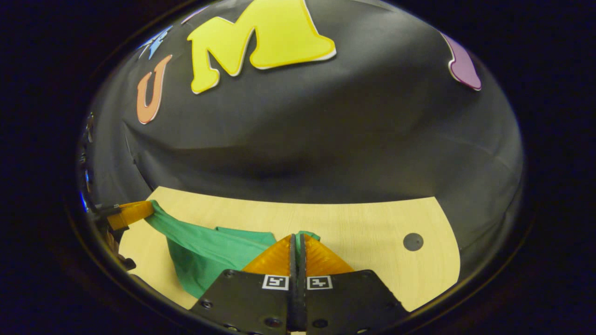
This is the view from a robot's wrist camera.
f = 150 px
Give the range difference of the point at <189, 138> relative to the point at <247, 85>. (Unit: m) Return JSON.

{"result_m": 0.112}

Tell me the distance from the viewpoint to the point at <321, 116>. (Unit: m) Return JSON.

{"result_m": 0.240}

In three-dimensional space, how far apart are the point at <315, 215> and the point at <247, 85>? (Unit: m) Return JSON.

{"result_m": 0.341}

